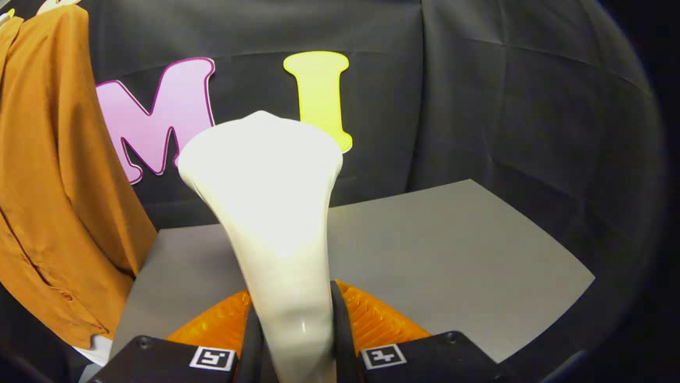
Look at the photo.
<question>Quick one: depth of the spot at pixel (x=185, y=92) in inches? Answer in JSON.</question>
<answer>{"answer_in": 18.6}</answer>
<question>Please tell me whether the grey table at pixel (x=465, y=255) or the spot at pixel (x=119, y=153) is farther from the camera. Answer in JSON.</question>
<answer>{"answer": "spot at pixel (x=119, y=153)"}</answer>
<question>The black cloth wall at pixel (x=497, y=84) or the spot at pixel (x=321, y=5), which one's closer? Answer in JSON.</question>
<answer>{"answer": "spot at pixel (x=321, y=5)"}</answer>
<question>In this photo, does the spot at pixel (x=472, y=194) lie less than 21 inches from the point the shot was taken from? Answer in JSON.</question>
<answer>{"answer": true}</answer>
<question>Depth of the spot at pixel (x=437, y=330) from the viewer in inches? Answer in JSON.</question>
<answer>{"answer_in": 6.8}</answer>
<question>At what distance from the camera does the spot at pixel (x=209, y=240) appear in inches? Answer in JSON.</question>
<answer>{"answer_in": 11.4}</answer>
